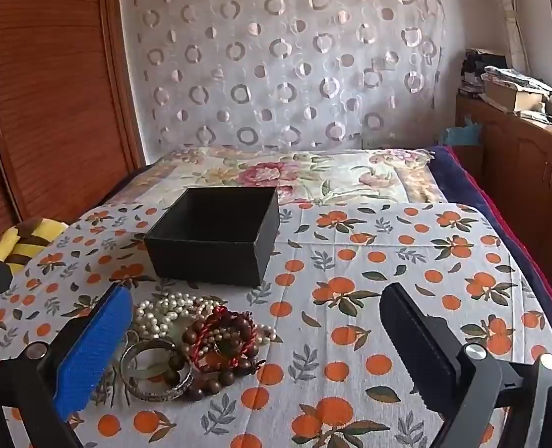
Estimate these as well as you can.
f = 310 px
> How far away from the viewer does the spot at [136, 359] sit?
0.239 m.
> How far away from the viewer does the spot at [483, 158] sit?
1.594 m.
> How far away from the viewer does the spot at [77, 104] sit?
0.982 m.
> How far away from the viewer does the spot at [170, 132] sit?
2.281 m.
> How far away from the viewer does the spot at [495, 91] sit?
1.359 m.
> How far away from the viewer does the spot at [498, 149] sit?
1.410 m.
